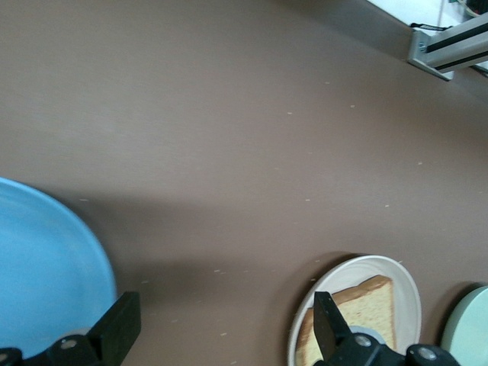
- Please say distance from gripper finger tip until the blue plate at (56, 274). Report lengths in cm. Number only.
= 15
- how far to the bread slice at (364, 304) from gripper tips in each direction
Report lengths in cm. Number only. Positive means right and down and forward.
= (15, 9, 18)
